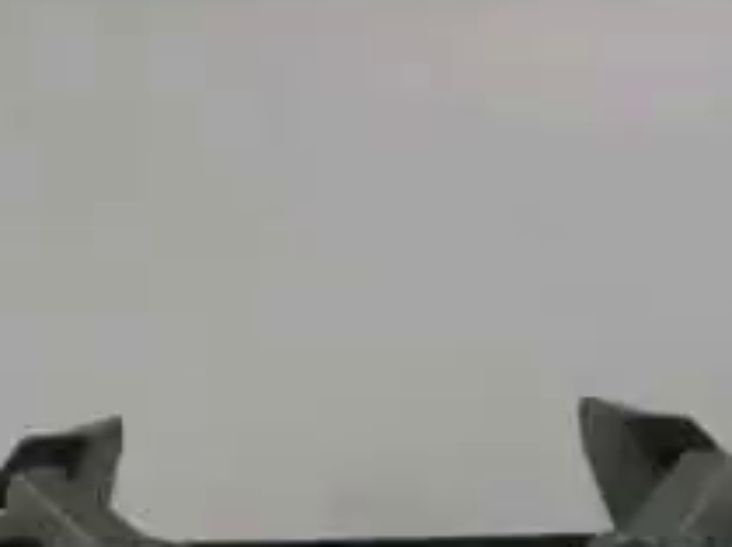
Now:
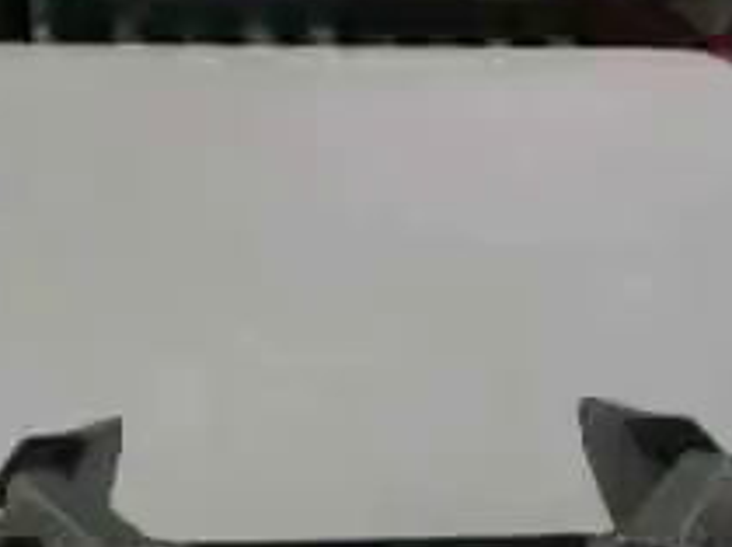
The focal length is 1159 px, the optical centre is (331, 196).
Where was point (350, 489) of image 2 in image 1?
[415, 434]
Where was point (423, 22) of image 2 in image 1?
out of view
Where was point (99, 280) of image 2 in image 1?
[148, 215]
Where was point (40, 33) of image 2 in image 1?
out of view
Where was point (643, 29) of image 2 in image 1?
out of view
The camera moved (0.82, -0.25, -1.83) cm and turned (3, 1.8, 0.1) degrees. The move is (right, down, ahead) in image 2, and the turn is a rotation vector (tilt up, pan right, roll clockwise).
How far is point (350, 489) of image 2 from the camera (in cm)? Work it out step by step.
Same point in image 1: (415, 434)
Lens distortion: small
Corrected for the turn = (415, 434) rotated by (-3, -1.8, -0.1) degrees = (380, 497)
Parallax in x = 380 - 350 = 30 px
Pixels from centre = 380 - 331 = 49 px
Depth = (focal length * move right - pixels from centre * move ahead) / parallax = (1159 * 0.82 - 49 * (-1.83)) / 30 = (950.38 - (-89.67)) / 30 = 1040.05 / 30 = 34.7 cm
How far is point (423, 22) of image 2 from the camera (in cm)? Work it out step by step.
Same point in image 1: out of view, so can't triangulate
Depth ~ 140.7 cm
